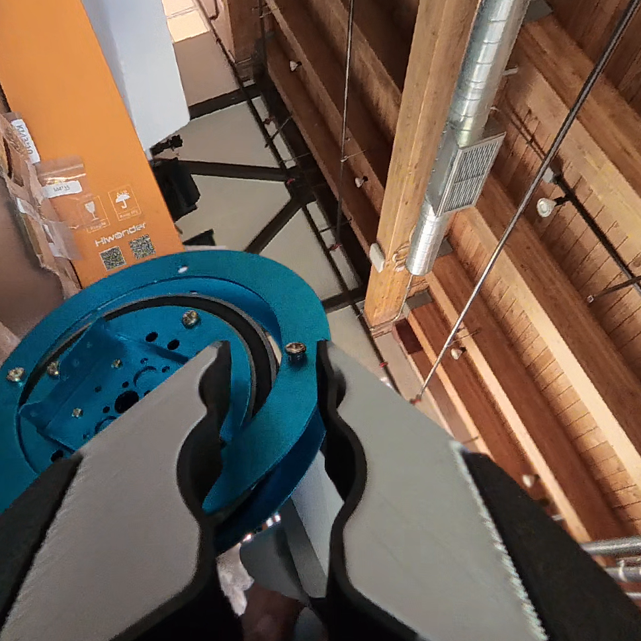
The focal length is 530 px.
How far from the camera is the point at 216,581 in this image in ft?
0.22

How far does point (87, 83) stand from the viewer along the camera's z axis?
1.465ft

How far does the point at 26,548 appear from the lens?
6.9 centimetres

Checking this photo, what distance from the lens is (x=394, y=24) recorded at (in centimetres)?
542.9

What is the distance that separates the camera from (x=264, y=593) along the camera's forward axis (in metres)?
0.23

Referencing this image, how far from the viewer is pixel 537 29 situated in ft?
11.67

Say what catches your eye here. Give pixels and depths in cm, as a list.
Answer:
- orange box (59, 119): 43.6 cm

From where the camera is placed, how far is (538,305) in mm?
4093

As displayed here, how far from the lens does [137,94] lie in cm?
80.4
